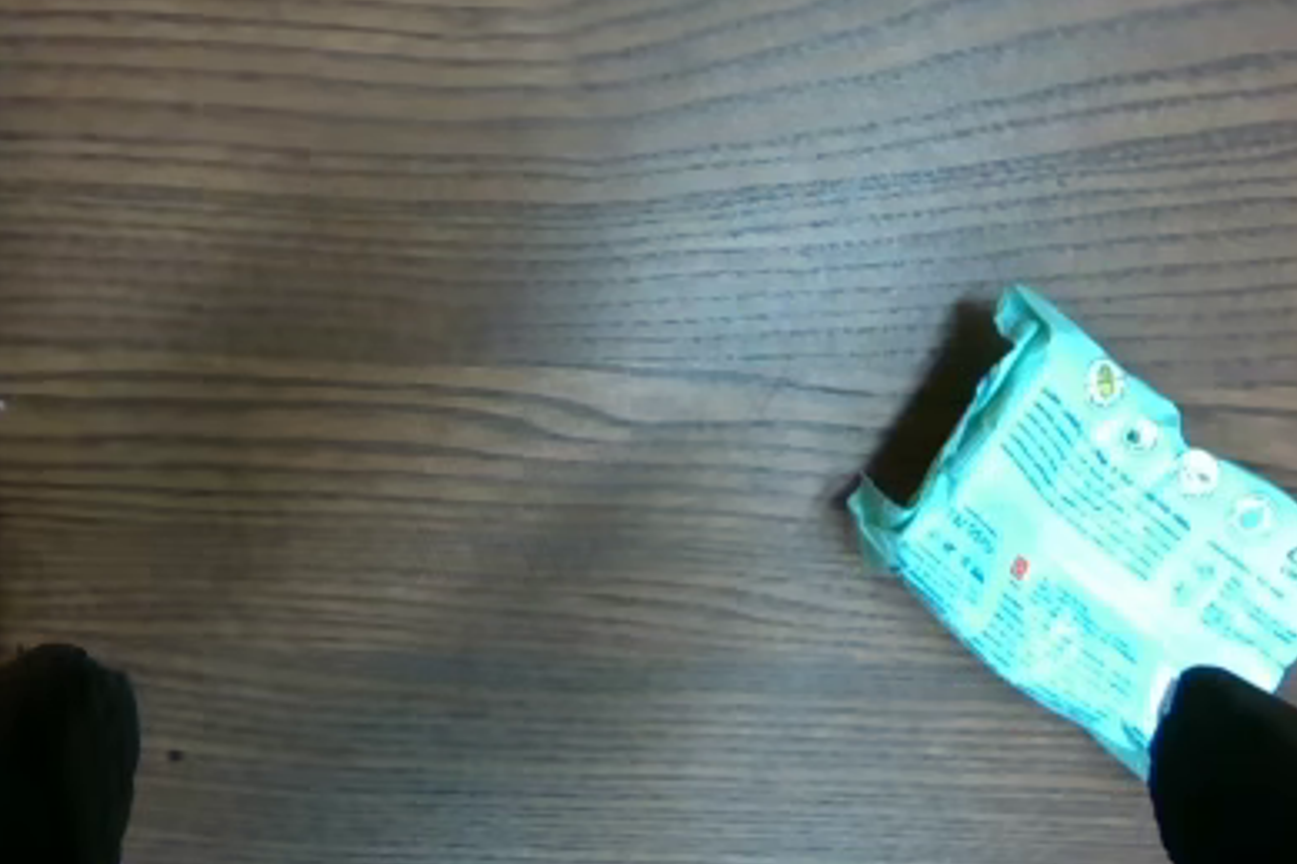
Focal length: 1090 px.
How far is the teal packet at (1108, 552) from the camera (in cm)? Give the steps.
Actual size ≈ 6.8 cm
Opposite edges: (1010, 679), (1190, 447)
Size in the image = sqrt((1190 - 1010)^2 + (679 - 447)^2) = 294 px
Depth = focal length * actual size / size in the image = 1090 * 6.8 / 294 = 25.2 cm
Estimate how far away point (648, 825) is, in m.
0.269
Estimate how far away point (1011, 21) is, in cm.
27.2
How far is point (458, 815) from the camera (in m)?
0.266
